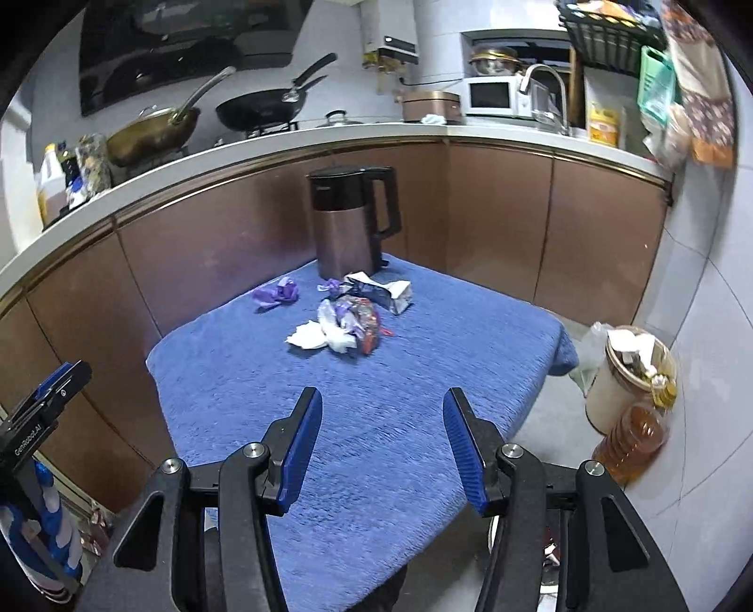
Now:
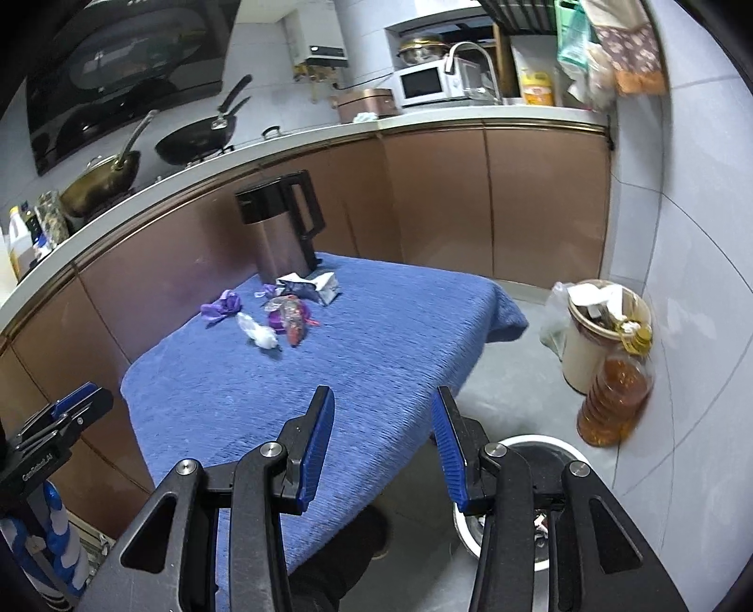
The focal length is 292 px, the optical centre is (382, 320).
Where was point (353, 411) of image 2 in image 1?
[439, 437]
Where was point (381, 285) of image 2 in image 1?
[453, 303]
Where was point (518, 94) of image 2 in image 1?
[583, 126]
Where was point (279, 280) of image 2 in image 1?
[347, 278]
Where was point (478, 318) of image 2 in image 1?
[548, 356]
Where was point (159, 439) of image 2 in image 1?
[199, 435]
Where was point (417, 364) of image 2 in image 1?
[498, 395]
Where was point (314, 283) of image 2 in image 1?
[387, 288]
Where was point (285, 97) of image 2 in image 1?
[352, 82]
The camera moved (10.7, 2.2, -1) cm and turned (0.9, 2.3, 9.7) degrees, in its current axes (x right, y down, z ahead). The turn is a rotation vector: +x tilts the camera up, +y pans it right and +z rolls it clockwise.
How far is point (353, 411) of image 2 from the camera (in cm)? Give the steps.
In image 1: (439, 437)
Lens distortion: too large to triangulate
Depth ≈ 31.8 cm
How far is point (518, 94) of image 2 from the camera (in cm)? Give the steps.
In image 1: (583, 126)
Lens distortion: too large to triangulate
Depth ≈ 100.0 cm
